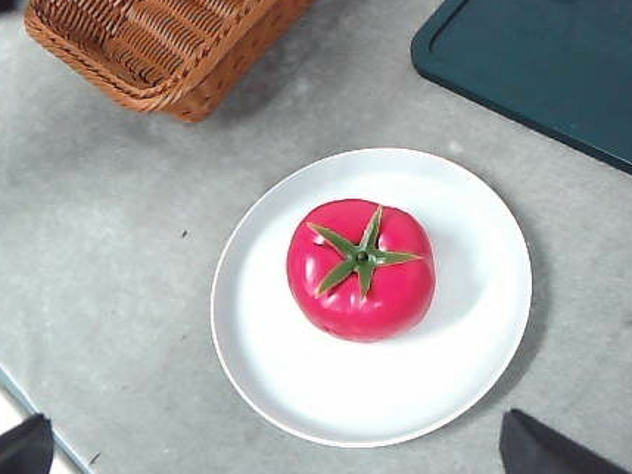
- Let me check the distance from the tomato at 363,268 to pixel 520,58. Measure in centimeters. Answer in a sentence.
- Between the tomato at 363,268 and pixel 520,58, the distance is 19.6 centimeters.
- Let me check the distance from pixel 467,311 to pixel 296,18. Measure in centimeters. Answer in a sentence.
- Between pixel 467,311 and pixel 296,18, the distance is 27.1 centimeters.
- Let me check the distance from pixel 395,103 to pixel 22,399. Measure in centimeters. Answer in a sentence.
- Between pixel 395,103 and pixel 22,399, the distance is 32.3 centimeters.
